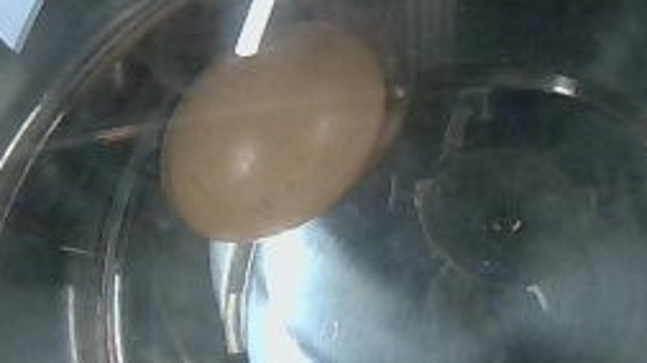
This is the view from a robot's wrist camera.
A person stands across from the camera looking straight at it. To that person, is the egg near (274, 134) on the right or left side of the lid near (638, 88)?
Right.
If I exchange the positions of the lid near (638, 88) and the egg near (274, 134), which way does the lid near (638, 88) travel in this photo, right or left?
Left.
